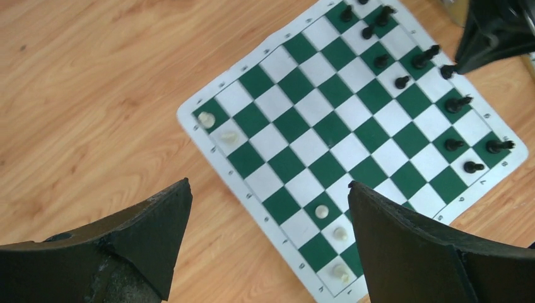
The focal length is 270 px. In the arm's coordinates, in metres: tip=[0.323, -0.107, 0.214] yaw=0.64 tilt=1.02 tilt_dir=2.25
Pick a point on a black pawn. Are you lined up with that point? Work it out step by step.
Black pawn: pixel (494, 145)
Spot straight below the gripper: (277, 187)
Gap right in the image ≈ 0.277 m
Gap up in the image ≈ 0.057 m
Image right, in the arm's axes = (cos(yaw), sin(yaw)) = (cos(0.64), sin(0.64)) = (0.802, 0.597)
Image up, in the arm's axes = (-sin(yaw), cos(yaw)) = (-0.597, 0.802)
Move = gap right × image right + gap up × image up = 0.277 × (0.802, 0.597) + 0.057 × (-0.597, 0.802) = (0.188, 0.211) m
New position = tip + move = (0.323, -0.107) + (0.188, 0.211) = (0.511, 0.104) m
Length of the move = √(0.188² + 0.211²) = 0.283 m
Lined up (within 0.02 m)? 0.283 ≥ 0.02, so no
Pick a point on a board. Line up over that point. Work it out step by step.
Board: pixel (311, 126)
Spot straight below the gripper: (277, 187)
Gap right in the image ≈ 0.043 m
Gap up in the image ≈ 0.080 m
Image right, in the arm's axes = (cos(yaw), sin(yaw)) = (cos(0.64), sin(0.64)) = (0.802, 0.597)
Image up, in the arm's axes = (-sin(yaw), cos(yaw)) = (-0.597, 0.802)
Move = gap right × image right + gap up × image up = 0.043 × (0.802, 0.597) + 0.080 × (-0.597, 0.802) = (-0.013, 0.090) m
New position = tip + move = (0.323, -0.107) + (-0.013, 0.090) = (0.310, -0.017) m
Length of the move = √((-0.013)² + 0.090²) = 0.091 m
Lined up before the move (within 0.02 m)? 0.091 ≥ 0.02, so no
